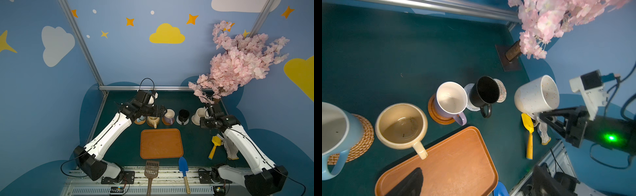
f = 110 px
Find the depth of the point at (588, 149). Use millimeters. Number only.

544

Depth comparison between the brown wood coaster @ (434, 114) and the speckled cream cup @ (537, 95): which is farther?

brown wood coaster

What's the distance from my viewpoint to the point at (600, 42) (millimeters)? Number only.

433

